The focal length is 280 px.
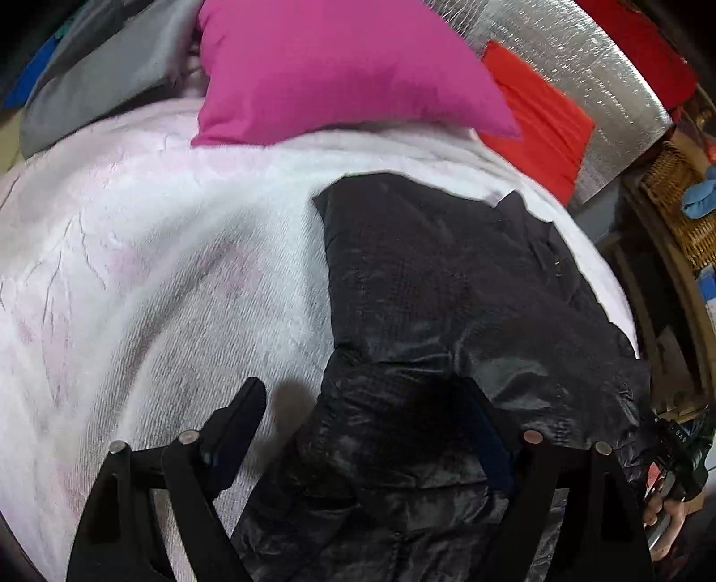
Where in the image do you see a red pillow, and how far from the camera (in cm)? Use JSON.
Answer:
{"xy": [537, 117], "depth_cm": 45.3}

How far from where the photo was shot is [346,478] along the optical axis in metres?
0.09

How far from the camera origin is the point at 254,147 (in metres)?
0.19

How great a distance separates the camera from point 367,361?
4.42 inches

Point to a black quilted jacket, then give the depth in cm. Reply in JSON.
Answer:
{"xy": [448, 287], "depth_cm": 13.6}

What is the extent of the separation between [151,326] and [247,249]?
7.3cm

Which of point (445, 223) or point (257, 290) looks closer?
point (257, 290)

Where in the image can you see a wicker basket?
[680,202]

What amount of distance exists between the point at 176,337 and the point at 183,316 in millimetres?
12

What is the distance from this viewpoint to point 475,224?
0.23 m

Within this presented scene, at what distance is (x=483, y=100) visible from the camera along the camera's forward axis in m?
0.23

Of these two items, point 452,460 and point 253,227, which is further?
point 253,227

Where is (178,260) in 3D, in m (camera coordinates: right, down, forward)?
(-0.105, -0.027, 0.134)

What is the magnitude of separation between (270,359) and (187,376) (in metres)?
0.04

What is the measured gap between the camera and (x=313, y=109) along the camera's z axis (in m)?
0.19

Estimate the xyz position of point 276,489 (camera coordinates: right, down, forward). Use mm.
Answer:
(-33, 73, 89)

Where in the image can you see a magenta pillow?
(340, 67)

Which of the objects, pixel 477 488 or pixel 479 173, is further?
pixel 479 173

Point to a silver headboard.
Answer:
(582, 67)

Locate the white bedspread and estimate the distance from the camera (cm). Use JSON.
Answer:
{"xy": [157, 251], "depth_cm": 13.1}

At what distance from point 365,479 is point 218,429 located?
0.06 m

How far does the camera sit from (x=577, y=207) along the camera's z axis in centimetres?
70.3

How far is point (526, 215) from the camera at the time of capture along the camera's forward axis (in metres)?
0.28
